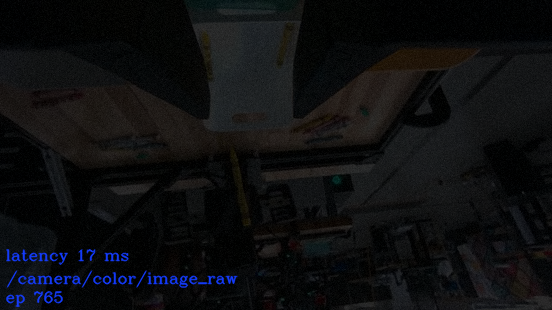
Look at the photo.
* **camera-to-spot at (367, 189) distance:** 12.3ft
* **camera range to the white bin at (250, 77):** 1.5ft
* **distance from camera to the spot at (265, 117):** 1.5ft
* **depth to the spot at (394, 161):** 9.8ft
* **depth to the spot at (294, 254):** 6.0ft
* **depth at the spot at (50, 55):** 1.1ft
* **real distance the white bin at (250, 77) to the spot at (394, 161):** 9.5ft
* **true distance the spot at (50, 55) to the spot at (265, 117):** 1.0ft
